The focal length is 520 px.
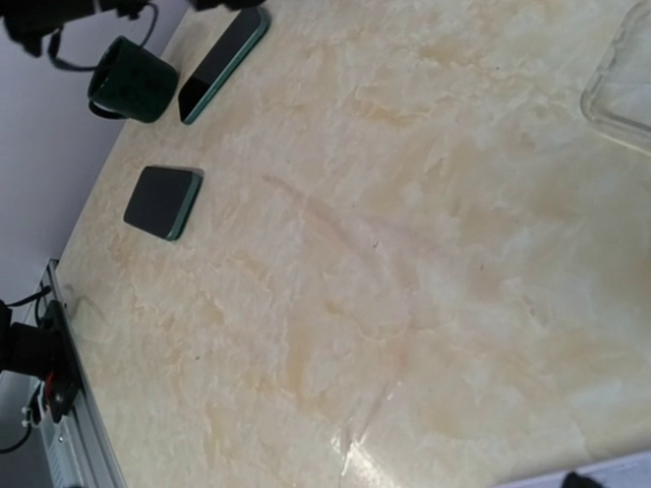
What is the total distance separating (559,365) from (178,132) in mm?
481

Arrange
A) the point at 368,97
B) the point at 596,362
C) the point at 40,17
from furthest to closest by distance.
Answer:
the point at 368,97 → the point at 40,17 → the point at 596,362

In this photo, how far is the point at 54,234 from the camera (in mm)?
772

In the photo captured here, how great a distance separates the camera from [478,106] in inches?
11.28

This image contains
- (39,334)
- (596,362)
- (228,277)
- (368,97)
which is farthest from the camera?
(39,334)

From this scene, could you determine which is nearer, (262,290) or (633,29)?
(633,29)

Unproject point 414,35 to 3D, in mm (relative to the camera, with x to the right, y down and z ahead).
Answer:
(65, -146, 344)

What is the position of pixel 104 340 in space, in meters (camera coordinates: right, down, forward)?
(-0.238, 0.105, 0.541)

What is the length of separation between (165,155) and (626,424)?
52.6cm

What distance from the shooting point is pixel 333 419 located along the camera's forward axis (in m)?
0.289

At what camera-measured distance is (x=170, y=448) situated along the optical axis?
1.280 feet

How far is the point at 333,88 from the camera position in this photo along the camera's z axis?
15.36 inches

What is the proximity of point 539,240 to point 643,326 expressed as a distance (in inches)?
2.53

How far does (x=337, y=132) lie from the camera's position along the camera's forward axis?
0.369 m

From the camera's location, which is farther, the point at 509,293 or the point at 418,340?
the point at 418,340

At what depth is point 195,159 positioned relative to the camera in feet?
1.694

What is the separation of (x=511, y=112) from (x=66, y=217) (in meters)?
0.713

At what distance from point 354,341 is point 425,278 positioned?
0.186 feet

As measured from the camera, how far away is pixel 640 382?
184 millimetres

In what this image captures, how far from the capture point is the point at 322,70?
40.8 centimetres

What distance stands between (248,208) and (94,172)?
466mm

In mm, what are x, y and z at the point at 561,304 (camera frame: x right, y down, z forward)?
(108, 27, 218)

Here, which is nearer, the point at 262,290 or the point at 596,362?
the point at 596,362
